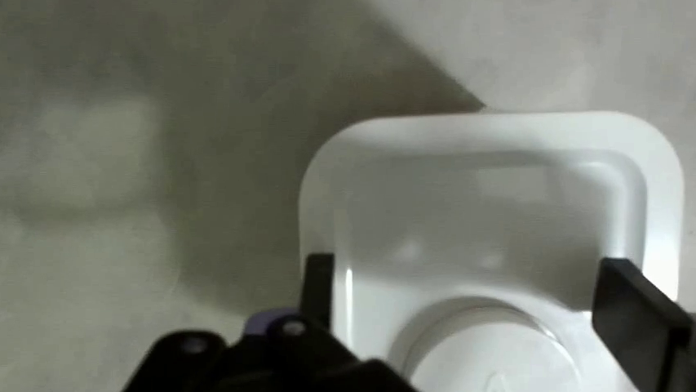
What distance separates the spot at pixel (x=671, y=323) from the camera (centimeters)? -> Around 12.5 cm.
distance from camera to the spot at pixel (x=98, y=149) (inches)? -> Around 12.7 in.
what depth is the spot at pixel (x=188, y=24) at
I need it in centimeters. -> Around 30.9 cm.
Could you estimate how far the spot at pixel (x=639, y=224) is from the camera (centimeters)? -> Around 17.2 cm.
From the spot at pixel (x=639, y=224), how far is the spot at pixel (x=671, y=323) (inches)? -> Around 2.1 in.
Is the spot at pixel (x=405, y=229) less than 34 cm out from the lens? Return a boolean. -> True
